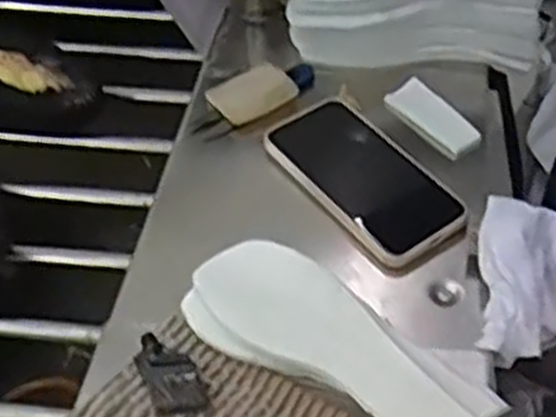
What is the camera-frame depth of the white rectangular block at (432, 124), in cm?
72.0
